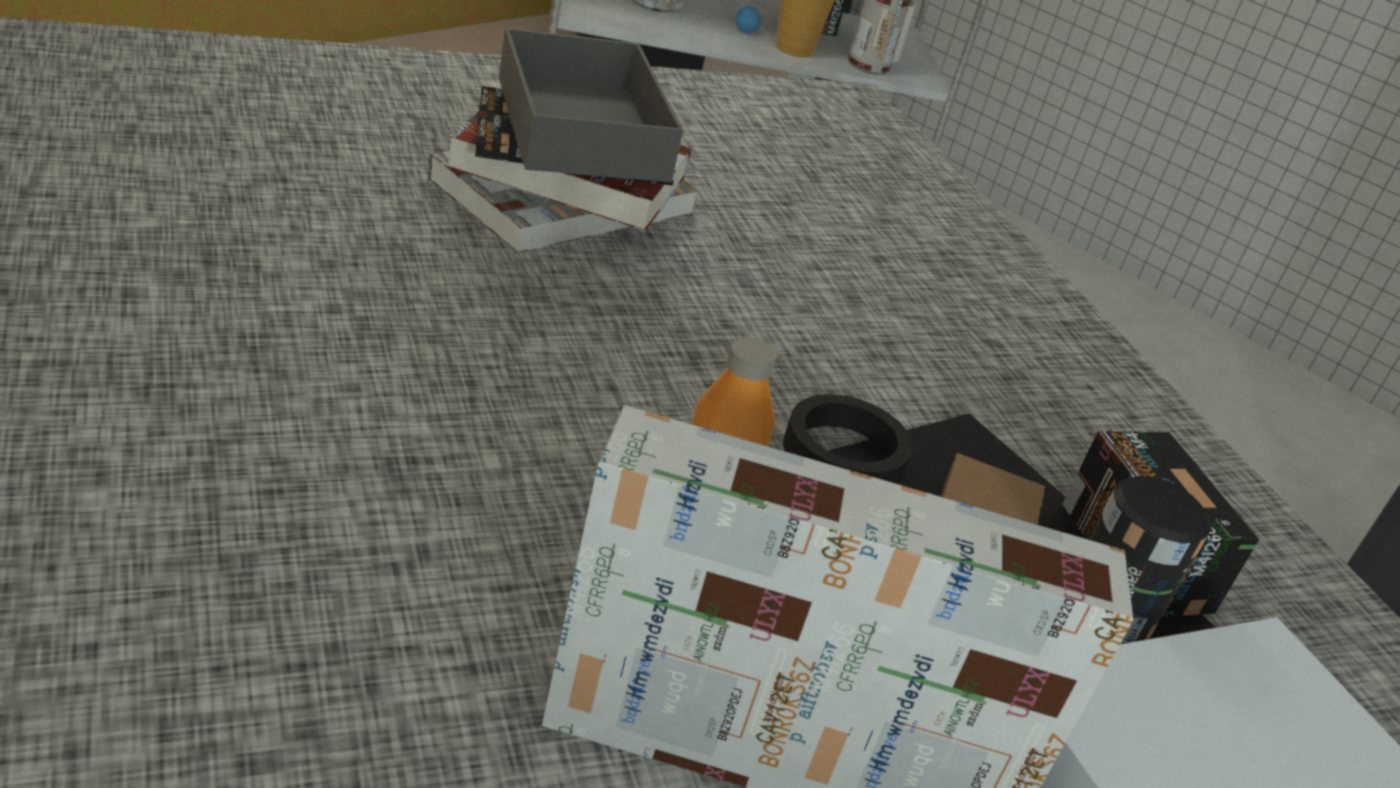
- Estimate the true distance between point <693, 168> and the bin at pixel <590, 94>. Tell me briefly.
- Straight-line distance, point <693, 168> to the bin at pixel <590, 94>: 0.15 metres.
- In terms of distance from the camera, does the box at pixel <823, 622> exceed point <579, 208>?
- nope
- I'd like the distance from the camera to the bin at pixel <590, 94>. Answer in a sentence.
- From the viewpoint of this photo, the bin at pixel <590, 94> is 1.35 metres away.
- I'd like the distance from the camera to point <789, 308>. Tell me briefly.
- The image puts point <789, 308> at a depth of 1.24 metres.
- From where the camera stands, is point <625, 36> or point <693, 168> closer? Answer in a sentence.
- Of the two, point <625, 36> and point <693, 168>, the one nearest the camera is point <693, 168>.
